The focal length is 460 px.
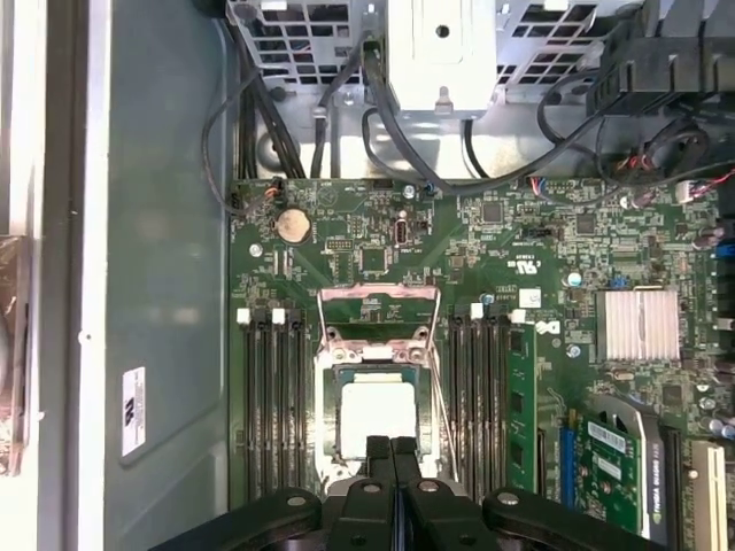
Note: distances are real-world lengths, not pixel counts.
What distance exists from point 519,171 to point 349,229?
108 millimetres

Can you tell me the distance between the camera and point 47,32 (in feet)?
0.44

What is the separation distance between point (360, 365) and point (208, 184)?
0.14 metres

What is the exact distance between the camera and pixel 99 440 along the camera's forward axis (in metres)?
0.13

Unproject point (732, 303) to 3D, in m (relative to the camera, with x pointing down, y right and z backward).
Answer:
(0.014, 0.227, -0.278)

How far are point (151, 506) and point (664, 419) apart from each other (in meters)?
0.29

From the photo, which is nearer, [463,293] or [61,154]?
[61,154]

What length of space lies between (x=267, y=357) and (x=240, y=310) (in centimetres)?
3.5

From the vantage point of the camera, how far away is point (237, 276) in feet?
0.92

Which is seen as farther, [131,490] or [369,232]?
[369,232]

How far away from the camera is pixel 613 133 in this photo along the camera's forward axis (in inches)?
11.07

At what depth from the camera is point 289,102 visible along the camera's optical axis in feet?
0.98

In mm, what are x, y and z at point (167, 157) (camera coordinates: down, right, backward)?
(-52, -84, -194)

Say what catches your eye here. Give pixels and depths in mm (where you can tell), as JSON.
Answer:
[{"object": "green memory stick", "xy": [517, 402], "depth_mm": 259}, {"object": "cpu cover", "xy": [377, 290]}]

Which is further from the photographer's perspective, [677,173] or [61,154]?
[677,173]

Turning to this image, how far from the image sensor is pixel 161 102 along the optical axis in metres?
0.19

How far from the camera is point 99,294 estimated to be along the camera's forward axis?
0.431ft

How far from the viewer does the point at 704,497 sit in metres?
0.27
